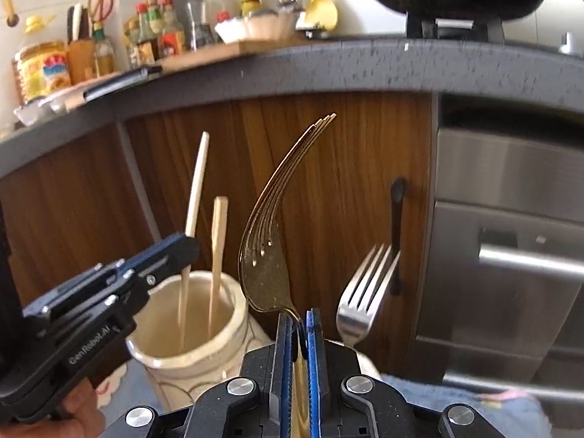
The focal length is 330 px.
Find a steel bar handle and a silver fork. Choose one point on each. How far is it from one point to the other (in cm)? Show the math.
Steel bar handle: pixel (561, 268), depth ≈ 24.3 cm
Silver fork: pixel (361, 299), depth ≈ 18.4 cm
Difference across the image ≈ 21.9 cm
Depth difference = 24.3 - 18.4 = 5.9 cm
Total distance = √(difference across the image² + depth difference²) = √(21.9² + 5.9²) = 22.7 cm
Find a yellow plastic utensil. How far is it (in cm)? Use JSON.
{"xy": [322, 14], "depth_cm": 69.2}
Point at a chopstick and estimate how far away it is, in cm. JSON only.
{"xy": [219, 208], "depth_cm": 20.0}
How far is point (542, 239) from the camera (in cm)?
28.0
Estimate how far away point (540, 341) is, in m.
0.340
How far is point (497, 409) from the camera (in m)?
0.241
